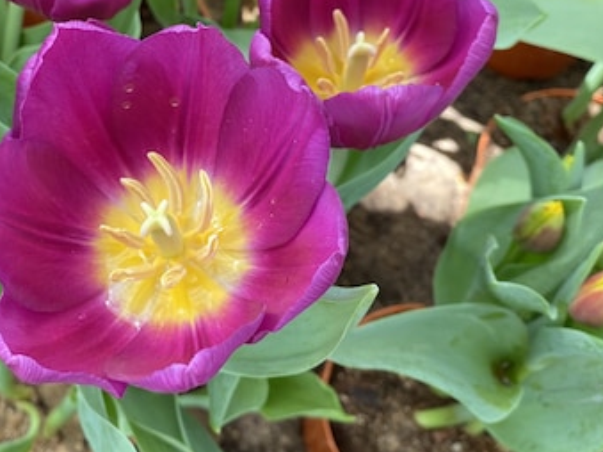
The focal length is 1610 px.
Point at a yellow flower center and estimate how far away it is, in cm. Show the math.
Position in the image: (171, 248)
Edge pixels: (159, 324), (184, 171)
Span in pixels = sqrt((184 - 159)^2 + (324 - 171)^2) = 155 px
Physical span ≈ 3.5 cm
Depth = focal length * physical span / span in pixels = 1610 * 3.5 / 155 = 36.4 cm
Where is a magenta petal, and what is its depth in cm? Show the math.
Position in the image: (34, 225)
Edge pixels: (4, 141), (66, 308)
Span in pixels = sqrt((66 - 4)^2 + (308 - 141)^2) = 178 px
Physical span ≈ 3.8 cm
Depth = focal length * physical span / span in pixels = 1610 * 3.8 / 178 = 34.4 cm
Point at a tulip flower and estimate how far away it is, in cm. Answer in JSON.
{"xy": [153, 210], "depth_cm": 36.2}
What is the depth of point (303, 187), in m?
0.336
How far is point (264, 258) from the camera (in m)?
0.354
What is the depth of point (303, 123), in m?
0.332
